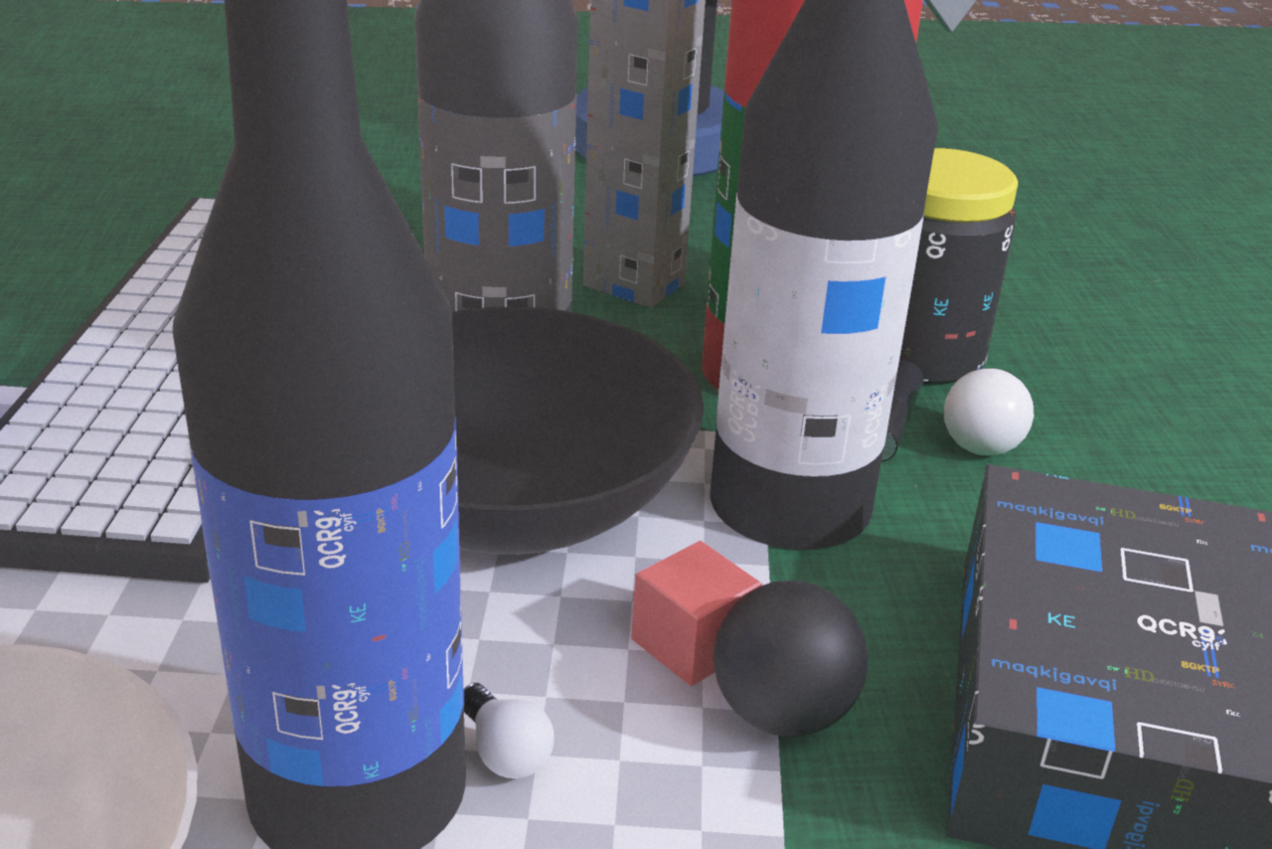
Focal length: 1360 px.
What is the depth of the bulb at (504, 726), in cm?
46.6
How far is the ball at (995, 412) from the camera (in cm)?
64.2
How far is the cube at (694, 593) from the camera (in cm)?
54.0
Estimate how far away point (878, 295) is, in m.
0.544
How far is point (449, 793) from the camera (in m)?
0.461
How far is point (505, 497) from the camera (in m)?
0.622
